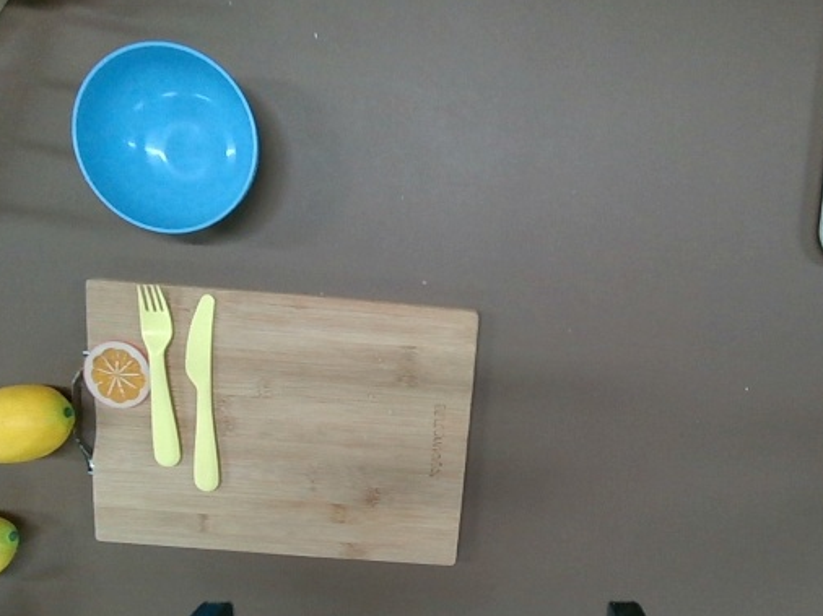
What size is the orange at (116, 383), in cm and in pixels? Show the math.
True size ≈ 5.6 cm
Opposite edges: (116, 342), (116, 407)
Size in pixels = 407 − 342 = 65 px
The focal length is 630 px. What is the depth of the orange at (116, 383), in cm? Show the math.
Depth = focal length × true size ÷ size in pixels = 630 × 5.6 ÷ 65 = 54.3 cm
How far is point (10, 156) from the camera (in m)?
0.514
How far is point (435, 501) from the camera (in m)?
0.573
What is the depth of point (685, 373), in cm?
57.1
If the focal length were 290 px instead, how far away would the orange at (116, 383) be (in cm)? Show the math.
Depth = focal length × true size ÷ size in pixels = 290 × 5.6 ÷ 65 = 25.0 cm
